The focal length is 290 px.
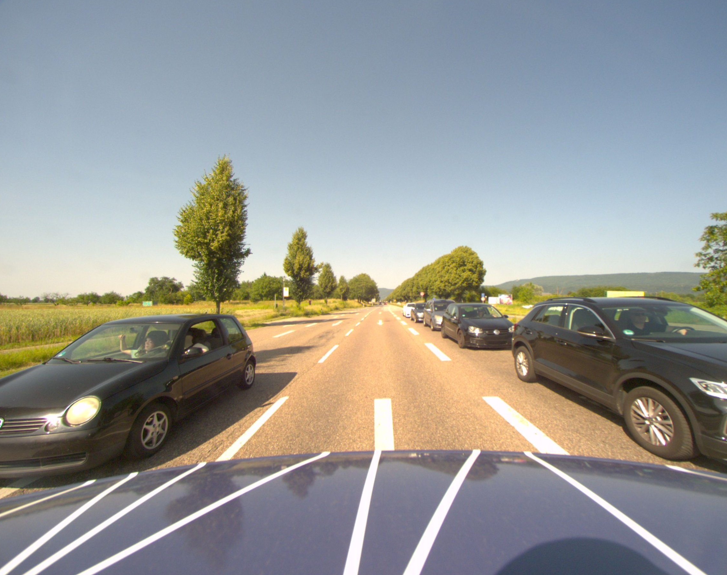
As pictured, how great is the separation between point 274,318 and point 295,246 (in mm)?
12310

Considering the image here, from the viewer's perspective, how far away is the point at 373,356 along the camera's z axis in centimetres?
879

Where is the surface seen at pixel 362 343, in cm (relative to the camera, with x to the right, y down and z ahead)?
(1, 226, 1178)

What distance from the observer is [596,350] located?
10.7ft

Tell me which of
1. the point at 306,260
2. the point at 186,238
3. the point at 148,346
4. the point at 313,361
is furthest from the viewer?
the point at 306,260

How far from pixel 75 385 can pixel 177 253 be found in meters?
18.1

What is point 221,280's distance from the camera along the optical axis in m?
19.4

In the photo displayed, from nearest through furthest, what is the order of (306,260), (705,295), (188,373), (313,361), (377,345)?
(188,373) < (313,361) < (377,345) < (705,295) < (306,260)

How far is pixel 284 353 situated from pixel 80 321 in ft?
48.5

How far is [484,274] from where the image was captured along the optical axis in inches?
3056

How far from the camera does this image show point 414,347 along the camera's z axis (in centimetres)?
1016

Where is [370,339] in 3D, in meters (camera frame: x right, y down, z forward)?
(0.36, 2.29, 12.66)

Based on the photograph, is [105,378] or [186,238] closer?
[105,378]

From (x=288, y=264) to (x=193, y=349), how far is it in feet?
112

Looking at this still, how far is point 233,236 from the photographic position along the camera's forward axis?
19.2 meters

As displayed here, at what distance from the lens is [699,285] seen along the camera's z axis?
23.4 metres

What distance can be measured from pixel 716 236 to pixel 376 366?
32970 mm

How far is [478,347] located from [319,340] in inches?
284

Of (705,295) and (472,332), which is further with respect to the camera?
(705,295)

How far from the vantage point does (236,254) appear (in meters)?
19.7

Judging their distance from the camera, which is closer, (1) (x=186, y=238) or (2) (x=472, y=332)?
(2) (x=472, y=332)

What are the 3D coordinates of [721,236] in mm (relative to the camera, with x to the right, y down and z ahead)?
(28505, -4086, 21936)

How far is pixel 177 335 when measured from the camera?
3.95 metres
